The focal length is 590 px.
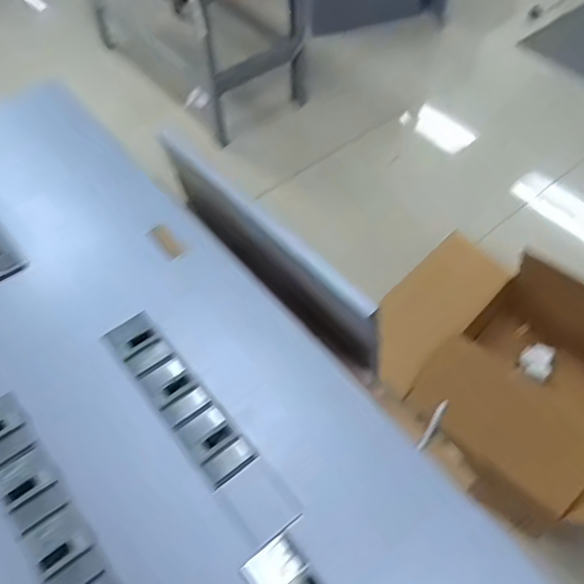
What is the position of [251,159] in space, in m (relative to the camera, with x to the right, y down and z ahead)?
(-0.156, -0.505, 2.227)

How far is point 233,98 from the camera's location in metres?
2.168

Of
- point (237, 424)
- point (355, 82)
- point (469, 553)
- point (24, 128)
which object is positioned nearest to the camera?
point (469, 553)

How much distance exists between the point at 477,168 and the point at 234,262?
2084 millimetres

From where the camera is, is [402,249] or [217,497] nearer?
[217,497]

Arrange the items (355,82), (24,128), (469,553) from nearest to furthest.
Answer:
(469,553) → (24,128) → (355,82)

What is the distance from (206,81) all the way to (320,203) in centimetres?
63.7

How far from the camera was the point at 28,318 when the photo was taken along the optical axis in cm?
68.4

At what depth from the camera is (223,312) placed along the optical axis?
67.2cm

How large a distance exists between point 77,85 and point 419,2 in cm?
150.6

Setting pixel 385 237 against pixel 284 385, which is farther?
pixel 385 237

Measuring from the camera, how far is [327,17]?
233.1 centimetres

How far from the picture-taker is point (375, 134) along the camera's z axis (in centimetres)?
237.5

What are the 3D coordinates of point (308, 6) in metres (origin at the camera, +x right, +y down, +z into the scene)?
(0.065, -1.112, 2.283)

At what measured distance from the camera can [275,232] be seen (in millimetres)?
767

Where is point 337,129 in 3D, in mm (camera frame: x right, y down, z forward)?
(183, -644, 2326)

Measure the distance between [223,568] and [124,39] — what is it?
2.423 m

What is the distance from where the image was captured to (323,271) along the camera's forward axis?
0.731m

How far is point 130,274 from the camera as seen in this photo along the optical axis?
2.389ft

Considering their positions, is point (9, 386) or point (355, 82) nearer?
point (9, 386)

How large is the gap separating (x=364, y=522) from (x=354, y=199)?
196.5 centimetres

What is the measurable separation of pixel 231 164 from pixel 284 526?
1.774 m

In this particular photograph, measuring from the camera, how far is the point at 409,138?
2.395 metres
